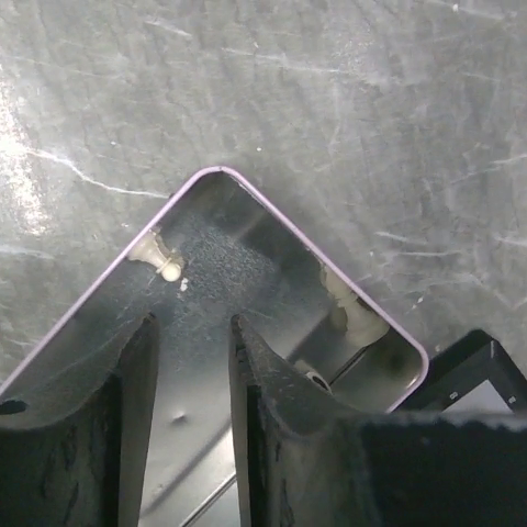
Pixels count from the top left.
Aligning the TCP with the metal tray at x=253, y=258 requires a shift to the right.
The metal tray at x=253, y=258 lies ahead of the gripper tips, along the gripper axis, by 58 millimeters.
